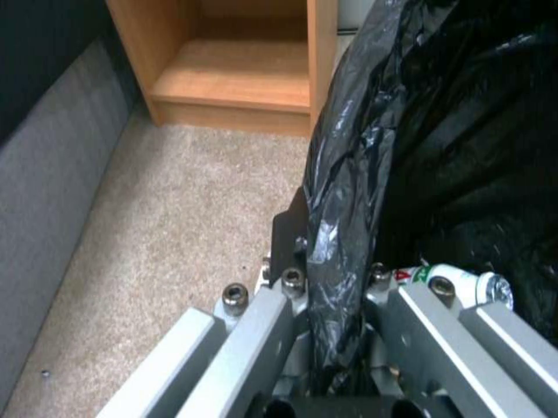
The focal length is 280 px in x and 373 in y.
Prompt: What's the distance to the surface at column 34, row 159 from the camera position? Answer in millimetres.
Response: 415

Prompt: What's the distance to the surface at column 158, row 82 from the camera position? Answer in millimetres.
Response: 635

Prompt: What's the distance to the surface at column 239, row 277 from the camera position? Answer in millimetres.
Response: 445

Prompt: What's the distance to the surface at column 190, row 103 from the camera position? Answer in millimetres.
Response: 611

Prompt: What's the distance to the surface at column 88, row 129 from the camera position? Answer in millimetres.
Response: 536

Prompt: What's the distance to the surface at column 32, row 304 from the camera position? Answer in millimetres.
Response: 414

